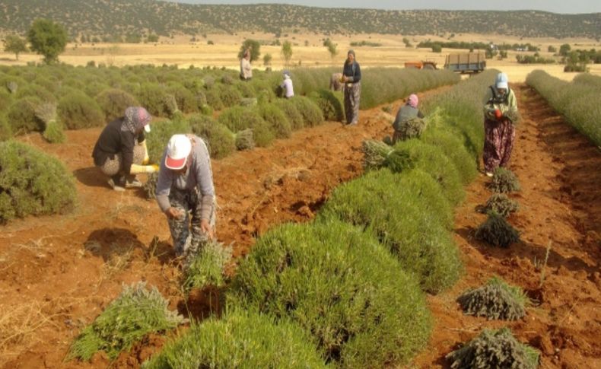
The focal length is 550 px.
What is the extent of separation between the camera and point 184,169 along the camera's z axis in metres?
4.70

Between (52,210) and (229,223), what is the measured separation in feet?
6.84

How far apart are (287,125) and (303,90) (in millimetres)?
8484

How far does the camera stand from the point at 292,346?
2.80 meters

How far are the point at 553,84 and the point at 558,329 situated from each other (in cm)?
2376

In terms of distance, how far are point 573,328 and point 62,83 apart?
18.3 metres

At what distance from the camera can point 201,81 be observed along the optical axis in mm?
17875

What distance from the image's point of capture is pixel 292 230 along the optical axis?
3807 millimetres

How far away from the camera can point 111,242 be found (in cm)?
597

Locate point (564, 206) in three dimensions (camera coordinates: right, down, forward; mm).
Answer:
(4010, 336, 8312)

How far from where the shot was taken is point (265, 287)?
3.48 metres

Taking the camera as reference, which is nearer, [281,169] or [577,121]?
[281,169]

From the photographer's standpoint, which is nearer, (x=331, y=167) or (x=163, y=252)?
(x=163, y=252)

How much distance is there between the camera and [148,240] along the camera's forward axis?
6.21 metres

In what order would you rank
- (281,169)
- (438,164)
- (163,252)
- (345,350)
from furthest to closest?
(281,169) → (438,164) → (163,252) → (345,350)

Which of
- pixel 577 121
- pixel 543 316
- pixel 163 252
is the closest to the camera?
pixel 543 316

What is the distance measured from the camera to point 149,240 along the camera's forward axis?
6.22 m

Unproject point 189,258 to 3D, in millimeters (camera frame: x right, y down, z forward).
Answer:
(-1012, 675, 4996)

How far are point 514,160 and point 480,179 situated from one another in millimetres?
2338

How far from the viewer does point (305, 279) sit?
345 centimetres

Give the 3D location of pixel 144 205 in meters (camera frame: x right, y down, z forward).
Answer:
(-2.05, 0.28, 7.16)

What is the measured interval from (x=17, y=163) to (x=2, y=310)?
2.35 metres
